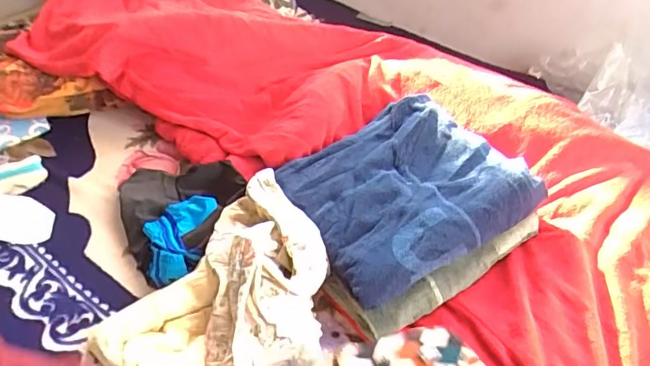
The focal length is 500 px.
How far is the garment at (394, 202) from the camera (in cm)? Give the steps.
Opposite edges: (330, 272), (522, 159)
Physical size: about 36.3 cm
Apparent size = sqrt((522 - 330)^2 + (272 - 159)^2) = 223 px
Distance from the camera = focal length * physical size / apparent size = 500 * 36.3 / 223 = 81.4 cm
